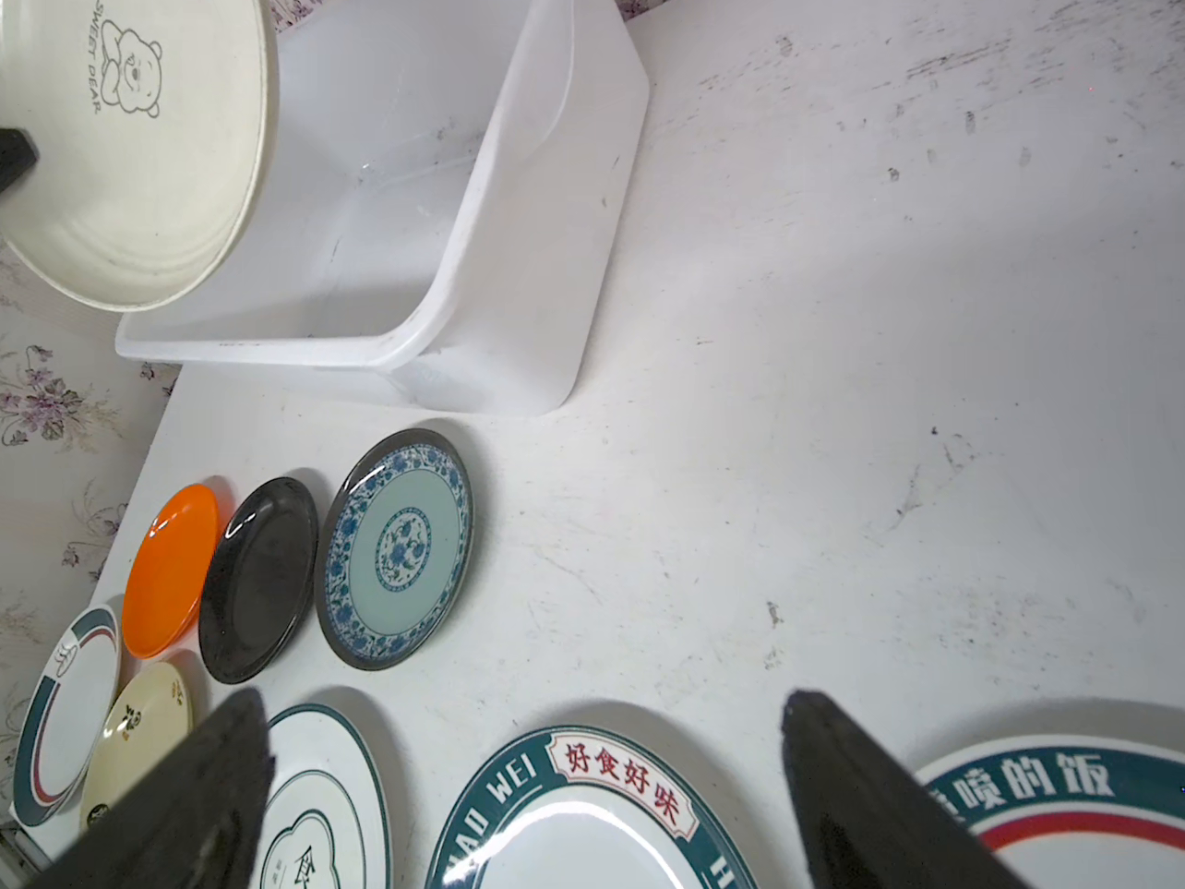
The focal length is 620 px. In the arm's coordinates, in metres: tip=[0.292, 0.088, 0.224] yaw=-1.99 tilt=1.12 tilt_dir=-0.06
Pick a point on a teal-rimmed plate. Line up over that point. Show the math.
Teal-rimmed plate: pixel (319, 882)
Going straight down, the gripper lands at: (840, 751)
Error right in the image ≈ -0.307 m
Error up in the image ≈ -0.063 m
Image right, in the arm's axes = (cos(yaw), sin(yaw)) = (cos(-1.99), sin(-1.99)) = (-0.407, -0.913)
Image up, in the arm's axes = (-sin(yaw), cos(yaw)) = (0.913, -0.407)
Move = error right × image right + error up × image up = -0.307 × (-0.407, -0.913) + (-0.063) × (0.913, -0.407) = (0.067, 0.306) m
New position = tip + move = (0.292, 0.088) + (0.067, 0.306) = (0.359, 0.394) m
Distance to move = √(0.067² + 0.306²) = 0.313 m
Already lined up (within 0.02 m)? 0.313 ≥ 0.02, so no
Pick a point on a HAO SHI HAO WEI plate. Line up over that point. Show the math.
HAO SHI HAO WEI plate: pixel (1144, 835)
Going straight down, the gripper lands at: (840, 751)
Error right in the image ≈ 0.084 m
Error up in the image ≈ -0.022 m
Image right, in the arm's axes = (cos(yaw), sin(yaw)) = (cos(-1.99), sin(-1.99)) = (-0.407, -0.913)
Image up, in the arm's axes = (-sin(yaw), cos(yaw)) = (0.913, -0.407)
Move = error right × image right + error up × image up = 0.084 × (-0.407, -0.913) + (-0.022) × (0.913, -0.407) = (-0.054, -0.068) m
New position = tip + move = (0.292, 0.088) + (-0.054, -0.068) = (0.238, 0.020) m
Distance to move = √((-0.054)² + (-0.068)²) = 0.087 m
Already lined up (within 0.02 m)? 0.087 ≥ 0.02, so no
